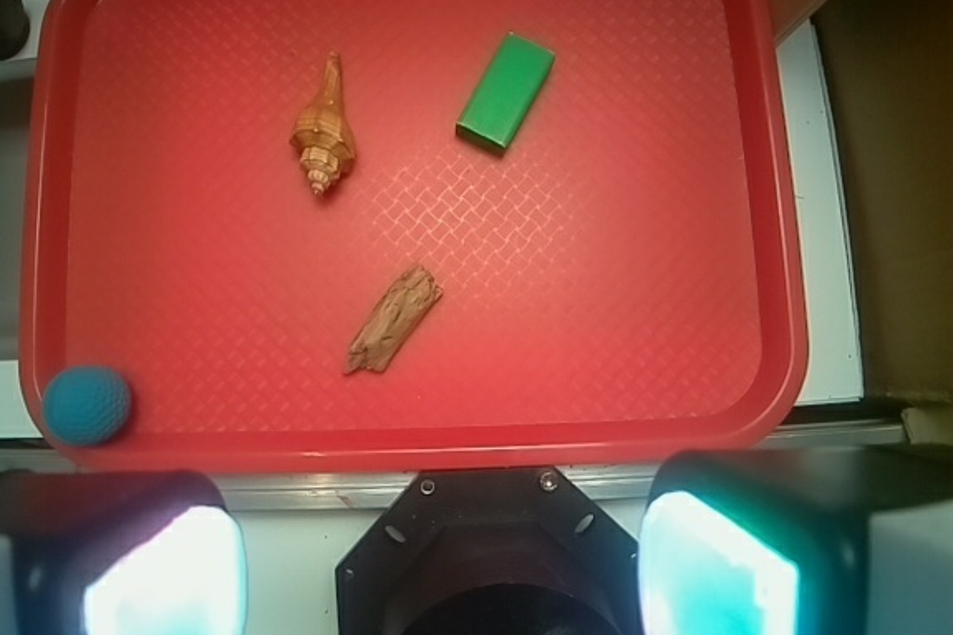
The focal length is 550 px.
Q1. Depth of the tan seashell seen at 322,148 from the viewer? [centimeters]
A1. Roughly 27.5 centimeters.

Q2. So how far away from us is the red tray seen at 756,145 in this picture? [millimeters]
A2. Roughly 288 millimeters.

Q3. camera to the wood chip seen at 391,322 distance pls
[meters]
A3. Roughly 0.279 meters.

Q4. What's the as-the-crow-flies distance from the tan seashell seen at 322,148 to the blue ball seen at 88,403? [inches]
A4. Roughly 6.9 inches.

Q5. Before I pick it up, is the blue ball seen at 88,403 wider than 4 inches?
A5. No.

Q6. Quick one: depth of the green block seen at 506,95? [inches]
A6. Roughly 11.4 inches.

